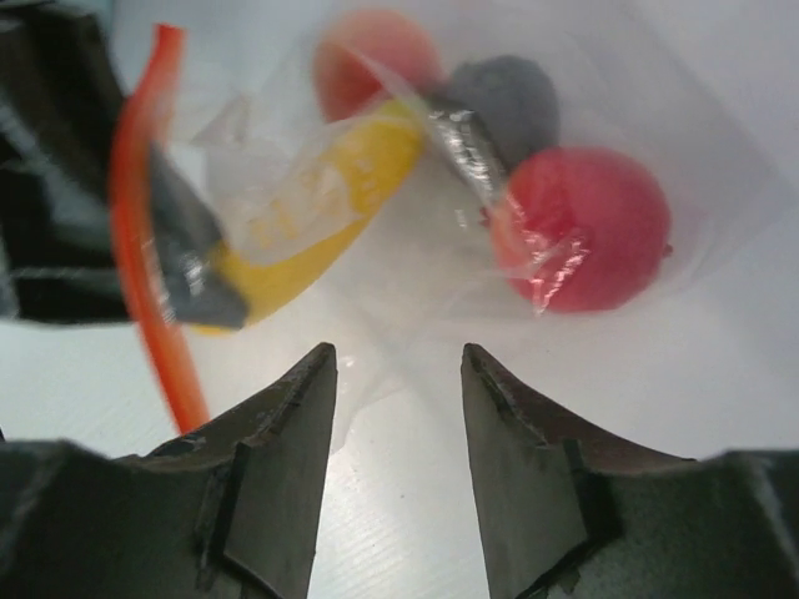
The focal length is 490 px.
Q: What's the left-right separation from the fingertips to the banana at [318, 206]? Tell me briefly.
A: That's 3.2 centimeters to the left.
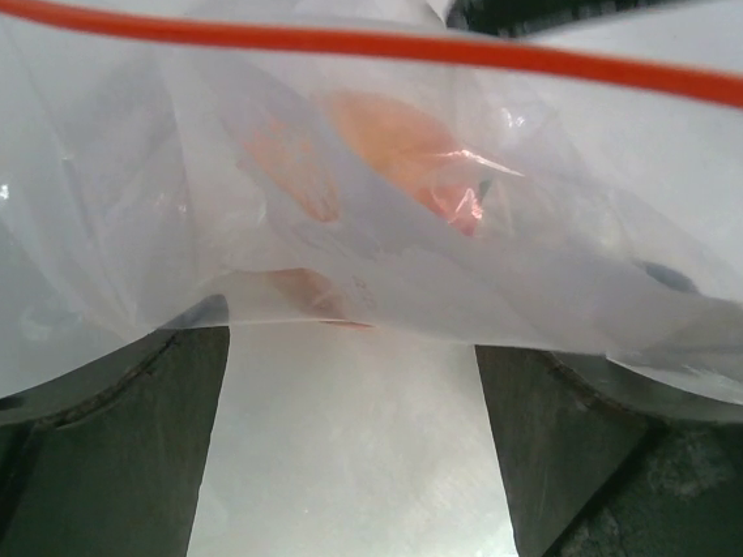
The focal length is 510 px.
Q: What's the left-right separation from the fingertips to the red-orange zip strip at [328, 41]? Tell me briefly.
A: That's 0.9 centimeters to the left.
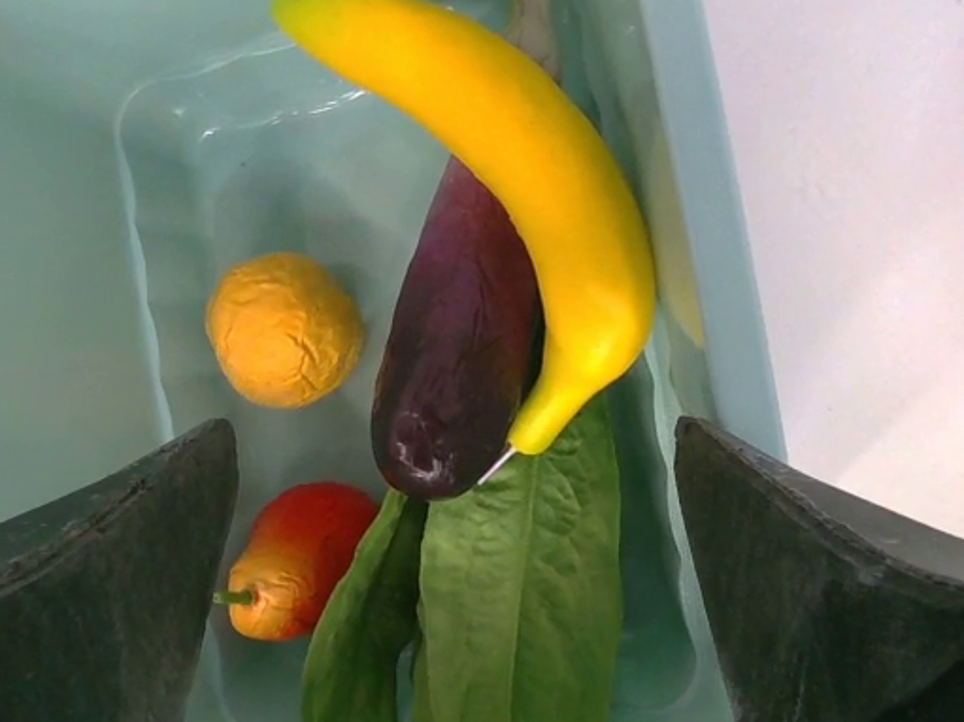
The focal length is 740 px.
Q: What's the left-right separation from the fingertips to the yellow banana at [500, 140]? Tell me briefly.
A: That's 1.2 centimeters to the right.
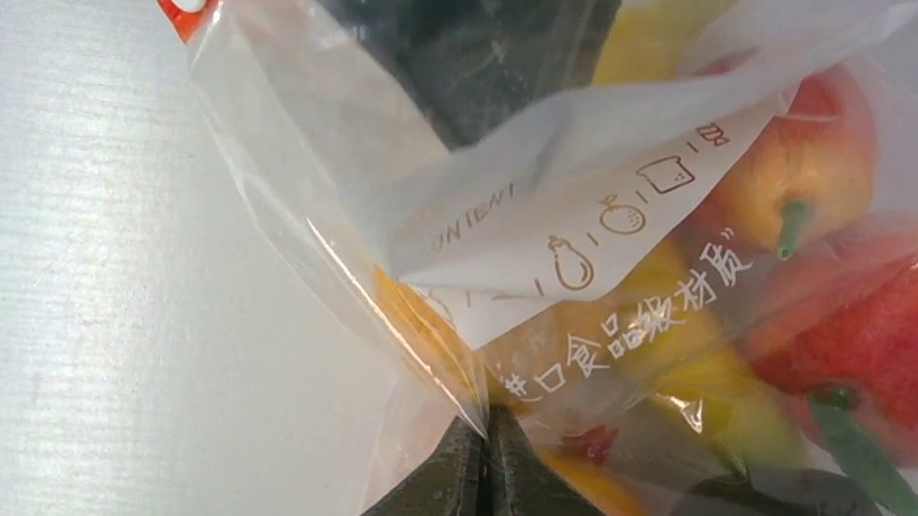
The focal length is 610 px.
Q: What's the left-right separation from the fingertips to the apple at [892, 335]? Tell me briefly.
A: That's 9.9 centimeters to the right.
